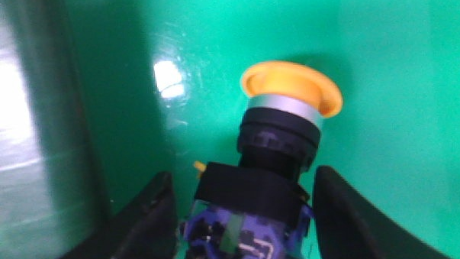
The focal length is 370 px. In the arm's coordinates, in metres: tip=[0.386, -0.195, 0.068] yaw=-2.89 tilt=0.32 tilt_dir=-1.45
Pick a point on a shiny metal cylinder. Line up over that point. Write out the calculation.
Shiny metal cylinder: at (38, 114)
Where the gripper would land: (251, 199)
Offset right in the picture ≈ -0.056 m
Offset up in the picture ≈ 0.029 m
Picture right, in the arm's axes = (cos(yaw), sin(yaw)) = (cos(-2.89), sin(-2.89)) = (-0.969, -0.249)
Picture up, in the arm's axes = (-sin(yaw), cos(yaw)) = (0.249, -0.969)
Move = offset right · picture right + offset up · picture up = -0.056 · (-0.969, -0.249) + 0.029 · (0.249, -0.969) = (0.061, -0.014) m
Target = tip + move = (0.386, -0.195) + (0.061, -0.014) = (0.447, -0.209) m
Length of the move = √(0.061² + (-0.014)²) = 0.063 m
Already lined up (within 0.02 m)? 0.063 ≥ 0.02, so no
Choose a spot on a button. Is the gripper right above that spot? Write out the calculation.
Button: at (278, 144)
Where the gripper would land: (251, 199)
Offset right in the picture ≈ 0.010 m
Offset up in the picture ≈ 0.017 m
Picture right, in the arm's axes = (cos(yaw), sin(yaw)) = (cos(-2.89), sin(-2.89)) = (-0.969, -0.249)
Picture up, in the arm's axes = (-sin(yaw), cos(yaw)) = (0.249, -0.969)
Move = offset right · picture right + offset up · picture up = 0.010 · (-0.969, -0.249) + 0.017 · (0.249, -0.969) = (-0.005, -0.019) m
Target = tip + move = (0.386, -0.195) + (-0.005, -0.019) = (0.381, -0.214) m
Length of the move = √((-0.005)² + (-0.019)²) = 0.01965 m
Lined up (within 0.02 m)? 0.01965 < 0.02, so yes
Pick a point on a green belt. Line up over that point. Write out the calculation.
Green belt: at (381, 14)
Where the gripper would land: (251, 199)
Offset right in the picture ≈ 0.064 m
Offset up in the picture ≈ 0.066 m
Picture right, in the arm's axes = (cos(yaw), sin(yaw)) = (cos(-2.89), sin(-2.89)) = (-0.969, -0.249)
Picture up, in the arm's axes = (-sin(yaw), cos(yaw)) = (0.249, -0.969)
Move = offset right · picture right + offset up · picture up = 0.064 · (-0.969, -0.249) + 0.066 · (0.249, -0.969) = (-0.046, -0.080) m
Target = tip + move = (0.386, -0.195) + (-0.046, -0.080) = (0.340, -0.275) m
Length of the move = √((-0.046)² + (-0.080)²) = 0.092 m
Already lined up (within 0.02 m)? 0.092 ≥ 0.02, so no
